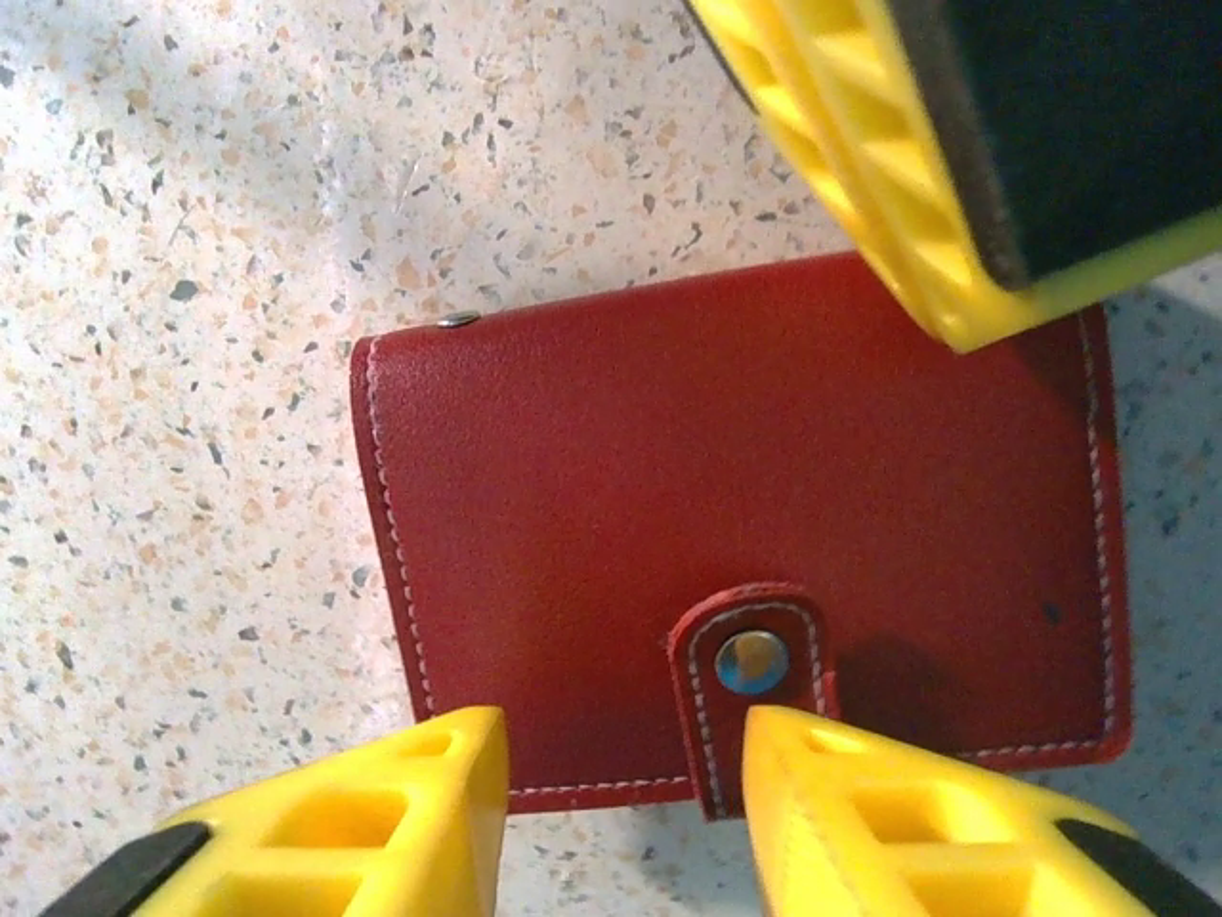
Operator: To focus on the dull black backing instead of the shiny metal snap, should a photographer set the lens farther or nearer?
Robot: nearer
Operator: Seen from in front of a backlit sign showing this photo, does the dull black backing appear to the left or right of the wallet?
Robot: right
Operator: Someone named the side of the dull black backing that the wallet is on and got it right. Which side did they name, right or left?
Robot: left
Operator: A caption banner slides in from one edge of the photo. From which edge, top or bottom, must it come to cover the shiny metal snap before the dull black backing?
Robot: bottom
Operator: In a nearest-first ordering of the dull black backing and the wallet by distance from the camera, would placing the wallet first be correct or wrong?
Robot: wrong
